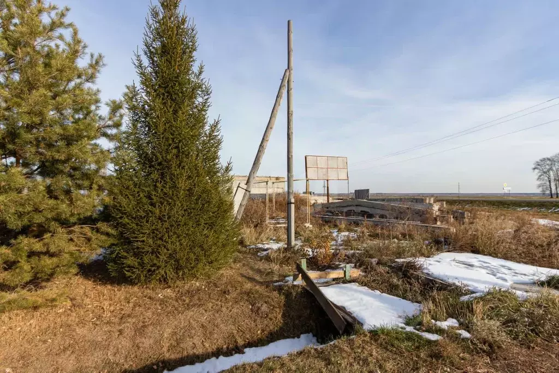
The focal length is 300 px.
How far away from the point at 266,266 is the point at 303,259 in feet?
4.18

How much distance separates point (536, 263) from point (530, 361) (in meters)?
5.21

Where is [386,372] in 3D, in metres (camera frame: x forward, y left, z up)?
(2.91, -1.04, -1.81)

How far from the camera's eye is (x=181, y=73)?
5887 millimetres

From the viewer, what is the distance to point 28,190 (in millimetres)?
4348

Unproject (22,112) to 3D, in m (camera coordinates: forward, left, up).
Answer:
(4.00, 3.44, 0.99)

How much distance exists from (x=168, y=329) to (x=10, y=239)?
2876 mm

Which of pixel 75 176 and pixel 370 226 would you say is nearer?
pixel 75 176

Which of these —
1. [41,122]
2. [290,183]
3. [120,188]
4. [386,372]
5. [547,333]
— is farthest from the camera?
[290,183]

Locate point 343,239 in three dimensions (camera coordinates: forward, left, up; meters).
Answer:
(9.37, -1.99, -1.66)

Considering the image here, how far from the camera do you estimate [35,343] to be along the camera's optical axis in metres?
4.12

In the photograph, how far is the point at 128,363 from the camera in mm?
3910

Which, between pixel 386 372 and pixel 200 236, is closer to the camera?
pixel 386 372

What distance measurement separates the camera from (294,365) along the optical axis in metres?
3.03

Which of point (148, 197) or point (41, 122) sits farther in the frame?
point (148, 197)

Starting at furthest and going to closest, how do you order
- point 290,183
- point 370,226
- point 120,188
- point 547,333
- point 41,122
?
1. point 370,226
2. point 290,183
3. point 120,188
4. point 41,122
5. point 547,333

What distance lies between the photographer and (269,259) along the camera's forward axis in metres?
7.79

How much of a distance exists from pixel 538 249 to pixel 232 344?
815 cm

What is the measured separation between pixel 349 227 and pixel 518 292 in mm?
7528

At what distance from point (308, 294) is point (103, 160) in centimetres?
439

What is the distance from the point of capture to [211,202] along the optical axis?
583 cm

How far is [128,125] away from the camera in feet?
17.9

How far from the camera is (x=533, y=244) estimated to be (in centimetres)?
815
